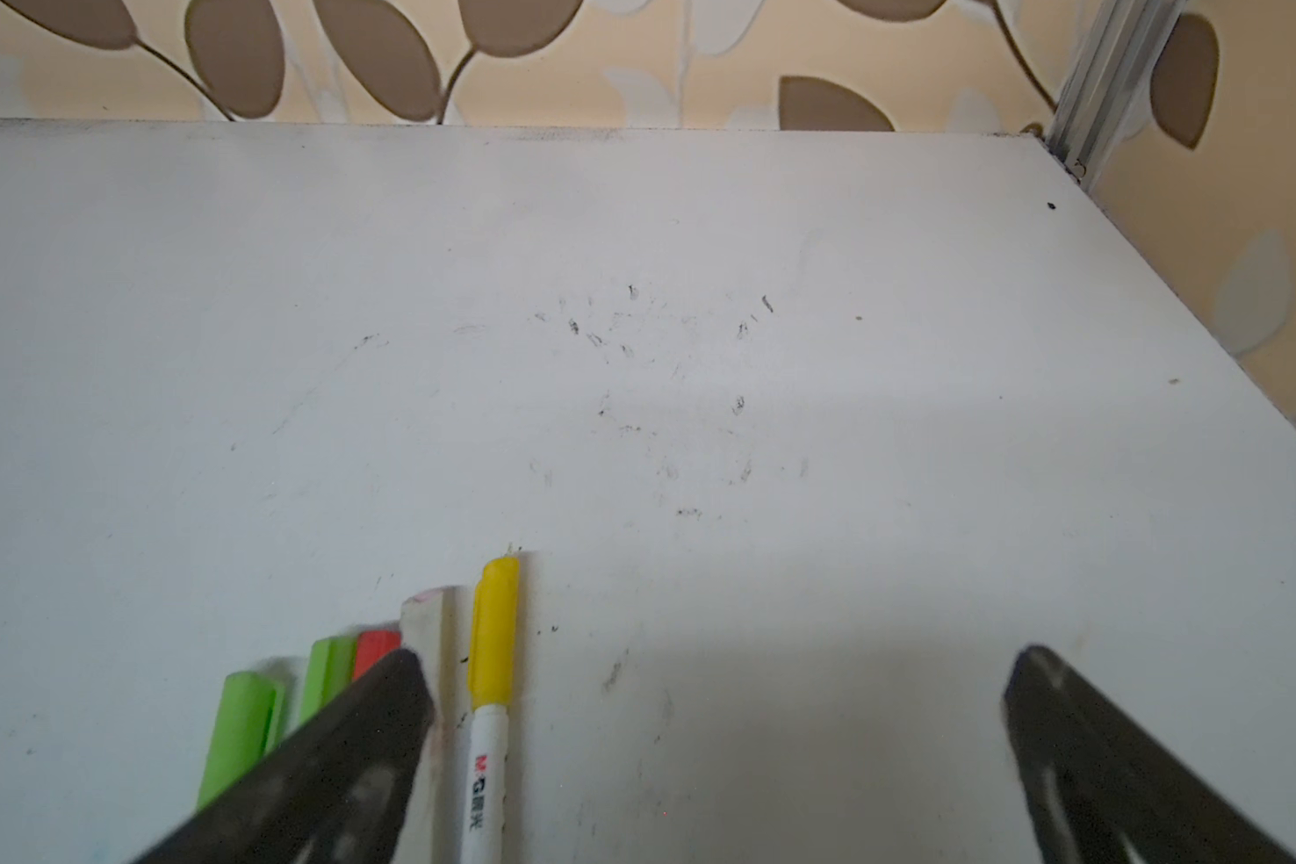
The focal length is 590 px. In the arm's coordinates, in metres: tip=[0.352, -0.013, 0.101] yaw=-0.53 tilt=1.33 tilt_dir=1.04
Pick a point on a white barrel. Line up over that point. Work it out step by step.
White barrel: at (484, 784)
Going straight down, the gripper lands at: (701, 845)
Offset right in the picture ≈ -0.059 m
Offset up in the picture ≈ 0.011 m
Picture right, in the arm's axes = (cos(yaw), sin(yaw)) = (cos(-0.53), sin(-0.53)) = (0.863, -0.506)
Picture up, in the arm's axes = (-sin(yaw), cos(yaw)) = (0.506, 0.863)
Move = offset right * picture right + offset up * picture up = -0.059 * (0.863, -0.506) + 0.011 * (0.506, 0.863) = (-0.045, 0.039) m
Target = tip + move = (0.352, -0.013) + (-0.045, 0.039) = (0.307, 0.026) m
Length of the move = sqrt((-0.045)^2 + 0.039^2) = 0.060 m
Already lined up (within 0.02 m)? 0.060 >= 0.02, so no
